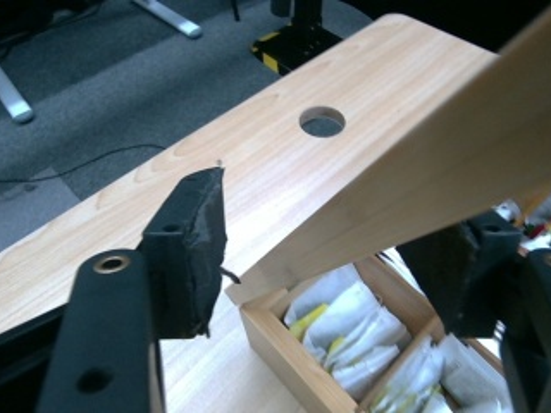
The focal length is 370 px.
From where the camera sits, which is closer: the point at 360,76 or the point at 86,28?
the point at 360,76

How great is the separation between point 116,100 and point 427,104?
1.340 metres

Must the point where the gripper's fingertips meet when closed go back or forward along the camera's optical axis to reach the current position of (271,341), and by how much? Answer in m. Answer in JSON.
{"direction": "forward", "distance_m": 0.085}

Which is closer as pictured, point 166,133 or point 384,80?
point 384,80

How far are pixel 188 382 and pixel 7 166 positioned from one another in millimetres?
1348

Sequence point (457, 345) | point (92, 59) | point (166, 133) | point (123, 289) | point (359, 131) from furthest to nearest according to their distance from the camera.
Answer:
1. point (92, 59)
2. point (166, 133)
3. point (359, 131)
4. point (457, 345)
5. point (123, 289)

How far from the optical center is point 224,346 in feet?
0.879

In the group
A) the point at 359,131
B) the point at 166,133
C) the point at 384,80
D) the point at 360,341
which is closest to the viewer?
the point at 360,341

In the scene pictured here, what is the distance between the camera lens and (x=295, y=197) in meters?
0.343

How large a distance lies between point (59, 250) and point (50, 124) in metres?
1.294

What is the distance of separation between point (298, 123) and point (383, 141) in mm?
91

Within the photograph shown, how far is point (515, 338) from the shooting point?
65 millimetres

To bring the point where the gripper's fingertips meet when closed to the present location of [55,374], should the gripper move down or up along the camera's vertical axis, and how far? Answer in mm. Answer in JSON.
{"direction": "down", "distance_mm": 17}

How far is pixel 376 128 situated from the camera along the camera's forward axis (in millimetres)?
393

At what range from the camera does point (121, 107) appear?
143.3 centimetres

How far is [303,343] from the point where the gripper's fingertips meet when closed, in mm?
135

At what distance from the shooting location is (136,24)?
1.772m

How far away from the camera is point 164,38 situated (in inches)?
66.74

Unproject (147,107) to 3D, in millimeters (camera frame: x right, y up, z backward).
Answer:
(-486, 377, -1429)

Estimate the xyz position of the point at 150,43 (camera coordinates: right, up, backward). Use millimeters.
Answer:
(-558, 731, -1680)

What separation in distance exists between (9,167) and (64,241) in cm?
119.7

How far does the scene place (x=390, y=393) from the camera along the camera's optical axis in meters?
0.197

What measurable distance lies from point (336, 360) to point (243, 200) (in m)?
0.170

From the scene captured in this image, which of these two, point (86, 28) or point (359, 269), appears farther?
point (86, 28)

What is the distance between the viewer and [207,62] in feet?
5.193

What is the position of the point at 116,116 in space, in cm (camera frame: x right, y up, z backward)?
(-59.3, 33.8, -140.4)

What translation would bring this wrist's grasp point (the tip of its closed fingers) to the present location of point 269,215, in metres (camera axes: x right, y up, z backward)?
(-0.019, -0.002, -0.220)
